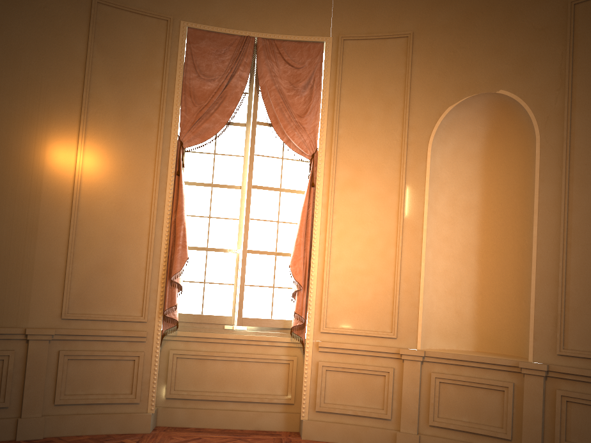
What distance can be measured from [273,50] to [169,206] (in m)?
1.80

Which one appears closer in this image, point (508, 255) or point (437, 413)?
point (437, 413)

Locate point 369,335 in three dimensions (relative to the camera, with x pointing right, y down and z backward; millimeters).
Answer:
(665, 1031, -5037)

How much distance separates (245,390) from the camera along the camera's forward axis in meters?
5.32

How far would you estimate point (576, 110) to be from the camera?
440 cm

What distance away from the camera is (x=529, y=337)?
437 cm

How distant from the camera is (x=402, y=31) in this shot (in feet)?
17.6

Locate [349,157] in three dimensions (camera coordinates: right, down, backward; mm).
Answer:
(506, -595, -5326)

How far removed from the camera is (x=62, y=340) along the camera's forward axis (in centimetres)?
479

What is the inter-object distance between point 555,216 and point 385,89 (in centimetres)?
193

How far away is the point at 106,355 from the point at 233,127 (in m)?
2.42

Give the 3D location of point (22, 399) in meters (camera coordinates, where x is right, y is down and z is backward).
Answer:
(-2.20, 1.44, -4.58)

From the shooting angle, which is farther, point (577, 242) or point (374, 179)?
point (374, 179)

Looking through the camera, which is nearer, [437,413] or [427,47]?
[437,413]

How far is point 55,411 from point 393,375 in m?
2.87

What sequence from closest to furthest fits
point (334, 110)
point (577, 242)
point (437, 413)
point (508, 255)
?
point (577, 242) < point (437, 413) < point (508, 255) < point (334, 110)

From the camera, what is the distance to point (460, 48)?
16.7 ft

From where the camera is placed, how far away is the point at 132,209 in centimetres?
513

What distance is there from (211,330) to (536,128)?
133 inches

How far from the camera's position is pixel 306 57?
5539 millimetres

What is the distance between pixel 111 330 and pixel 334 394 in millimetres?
2051

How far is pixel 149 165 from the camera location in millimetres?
5219

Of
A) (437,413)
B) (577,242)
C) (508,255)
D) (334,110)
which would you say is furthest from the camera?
(334,110)
